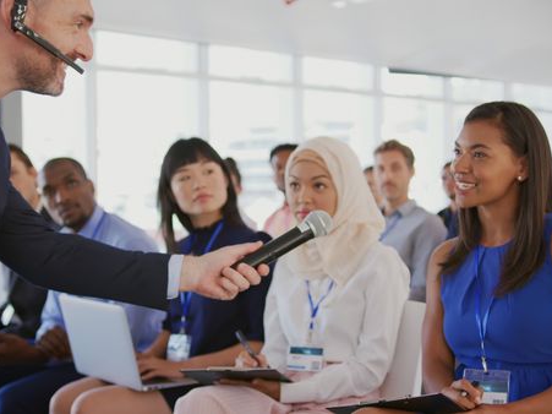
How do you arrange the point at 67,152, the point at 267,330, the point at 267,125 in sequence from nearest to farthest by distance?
the point at 267,330
the point at 67,152
the point at 267,125

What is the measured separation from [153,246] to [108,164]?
7.08 meters

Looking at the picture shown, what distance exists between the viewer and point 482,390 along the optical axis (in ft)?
6.83

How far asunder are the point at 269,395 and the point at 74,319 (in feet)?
3.22

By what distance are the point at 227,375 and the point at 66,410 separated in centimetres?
106

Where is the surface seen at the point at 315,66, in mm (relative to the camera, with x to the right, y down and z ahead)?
(663, -2373, 12358)

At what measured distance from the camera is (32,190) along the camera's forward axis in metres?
4.50

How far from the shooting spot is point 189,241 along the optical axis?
3.46 meters

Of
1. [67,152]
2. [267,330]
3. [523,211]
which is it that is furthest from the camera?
[67,152]

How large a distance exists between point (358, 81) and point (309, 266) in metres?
10.6

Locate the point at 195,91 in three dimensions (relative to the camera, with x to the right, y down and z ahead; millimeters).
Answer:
(-1230, -1760, 11091)

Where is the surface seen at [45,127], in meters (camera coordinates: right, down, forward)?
(-3.08, -1.06, 9.73)

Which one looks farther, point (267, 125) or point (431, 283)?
point (267, 125)

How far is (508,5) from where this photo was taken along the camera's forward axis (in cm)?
1039

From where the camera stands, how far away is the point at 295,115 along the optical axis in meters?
12.1

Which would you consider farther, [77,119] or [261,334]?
[77,119]

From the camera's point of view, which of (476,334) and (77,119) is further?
(77,119)

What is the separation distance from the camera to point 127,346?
108 inches

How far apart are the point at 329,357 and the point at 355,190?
0.68 m

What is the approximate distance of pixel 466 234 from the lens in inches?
92.8

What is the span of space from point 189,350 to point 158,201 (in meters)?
0.82

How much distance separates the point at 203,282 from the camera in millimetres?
1836

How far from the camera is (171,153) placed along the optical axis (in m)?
3.54
